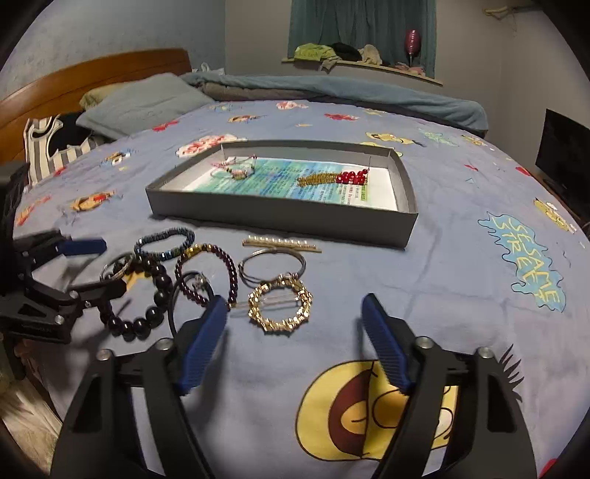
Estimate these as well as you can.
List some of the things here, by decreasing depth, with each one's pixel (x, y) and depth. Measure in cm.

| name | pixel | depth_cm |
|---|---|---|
| blue pillow | [154, 101] | 77.0 |
| gray box | [166, 198] | 22.1 |
| pearl hair clip | [253, 241] | 19.4 |
| dark red beaded bracelet | [191, 252] | 18.5 |
| blue beaded bracelet | [169, 254] | 18.3 |
| silver bangle | [246, 278] | 16.0 |
| black beaded bracelet | [141, 328] | 12.9 |
| gold beaded bracelet | [288, 325] | 12.8 |

